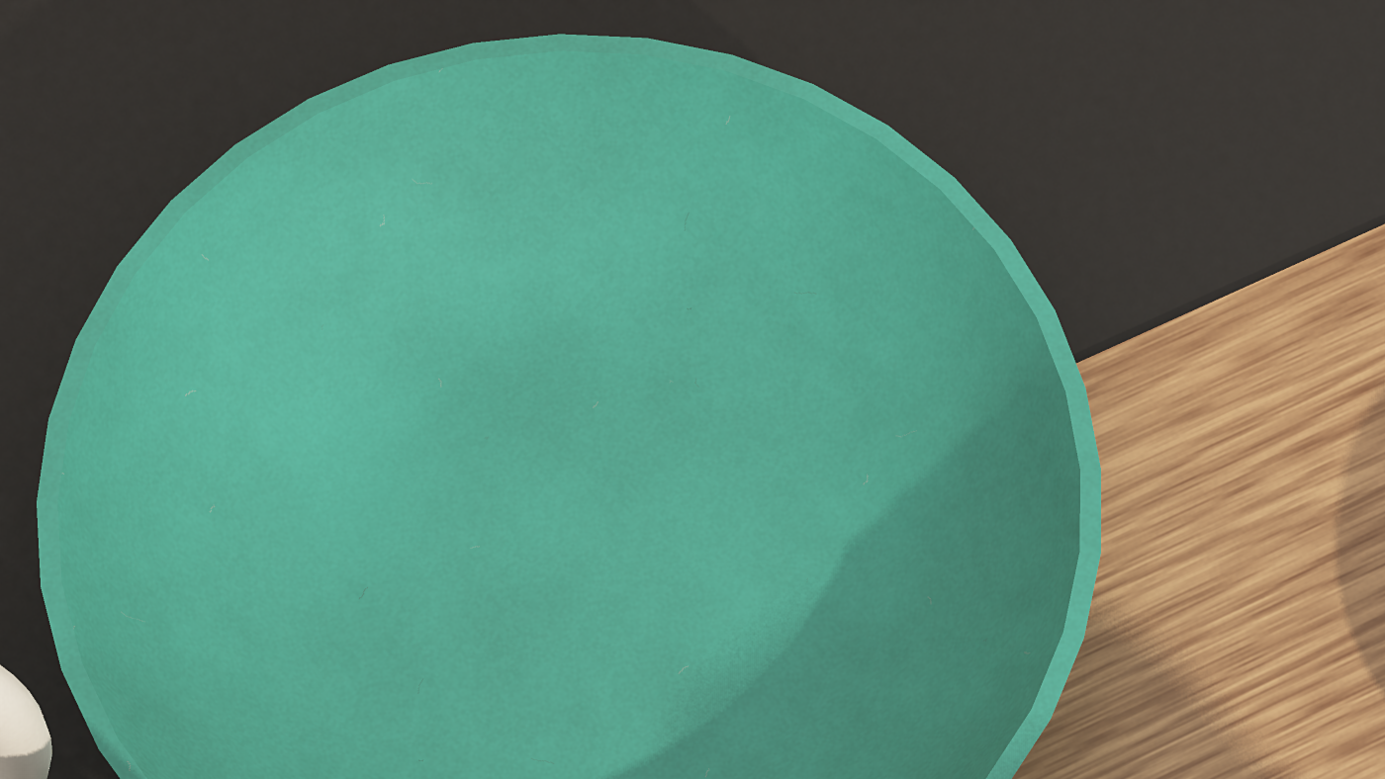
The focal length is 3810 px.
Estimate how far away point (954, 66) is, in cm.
61.6
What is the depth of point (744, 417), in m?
0.58
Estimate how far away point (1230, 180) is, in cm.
60.6
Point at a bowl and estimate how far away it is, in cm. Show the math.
Location: (570, 443)
Endpoints: (52, 406), (1088, 406)
Size in the image = 1088 - 52 = 1036 px
Actual size ~ 15.0 cm
Distance = focal length * actual size / size in the image = 3810 * 15.0 / 1036 = 55.2 cm
